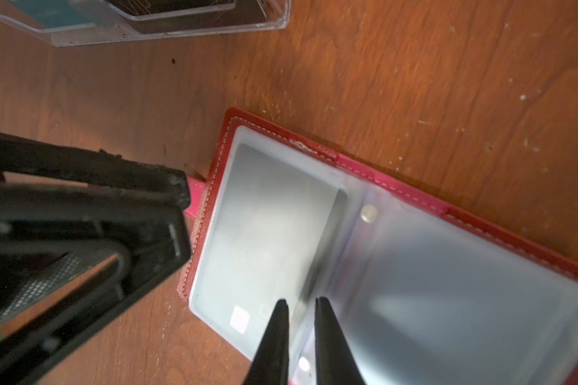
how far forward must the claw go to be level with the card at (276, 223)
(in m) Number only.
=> 0.027
